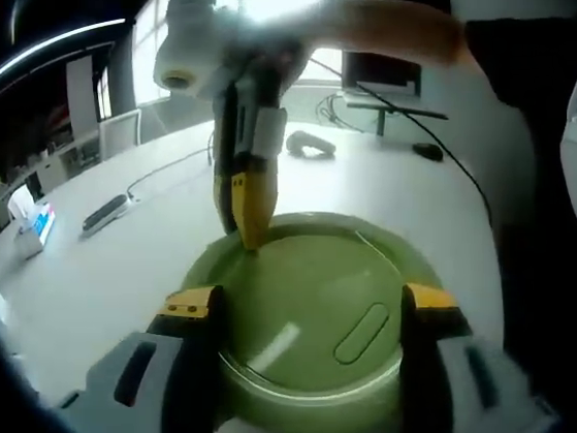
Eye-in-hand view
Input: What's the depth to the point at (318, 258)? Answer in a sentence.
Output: From where the picture was taken, the point at (318, 258) is about 5.8 in away.
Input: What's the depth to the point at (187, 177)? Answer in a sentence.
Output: From where the picture was taken, the point at (187, 177) is about 17.7 in away.
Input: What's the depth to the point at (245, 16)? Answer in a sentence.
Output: From where the picture was taken, the point at (245, 16) is about 4.1 in away.
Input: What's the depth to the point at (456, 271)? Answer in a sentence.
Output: From where the picture was taken, the point at (456, 271) is about 7.8 in away.
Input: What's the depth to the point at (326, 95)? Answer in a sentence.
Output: From where the picture was taken, the point at (326, 95) is about 46.2 in away.
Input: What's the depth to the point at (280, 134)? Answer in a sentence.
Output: From where the picture was taken, the point at (280, 134) is about 5.2 in away.
